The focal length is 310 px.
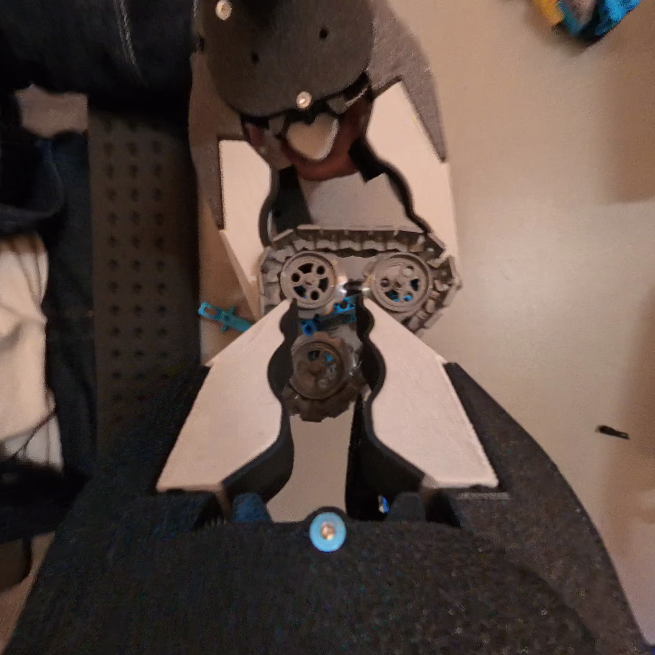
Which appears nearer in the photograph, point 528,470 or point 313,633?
point 313,633

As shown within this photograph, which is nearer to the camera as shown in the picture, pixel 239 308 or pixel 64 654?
pixel 64 654

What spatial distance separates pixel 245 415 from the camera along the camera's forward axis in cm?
7.7

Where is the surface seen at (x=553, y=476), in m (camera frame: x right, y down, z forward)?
(0.046, 0.031, 0.062)

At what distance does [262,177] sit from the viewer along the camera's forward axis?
15.3 centimetres

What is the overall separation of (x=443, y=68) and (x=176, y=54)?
0.742ft

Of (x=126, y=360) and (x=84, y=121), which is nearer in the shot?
(x=126, y=360)

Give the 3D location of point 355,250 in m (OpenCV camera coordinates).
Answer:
(0.015, -0.040, 0.162)

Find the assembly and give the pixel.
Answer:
(362, 279)

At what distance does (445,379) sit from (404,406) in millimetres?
17

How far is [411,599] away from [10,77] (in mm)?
471

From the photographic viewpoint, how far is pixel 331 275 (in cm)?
16.5

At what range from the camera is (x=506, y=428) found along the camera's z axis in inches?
2.87

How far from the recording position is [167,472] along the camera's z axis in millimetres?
64

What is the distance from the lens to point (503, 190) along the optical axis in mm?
285

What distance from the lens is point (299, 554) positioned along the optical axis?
0.158 ft

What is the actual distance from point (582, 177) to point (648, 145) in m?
0.06

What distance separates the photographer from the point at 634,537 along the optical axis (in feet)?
0.92
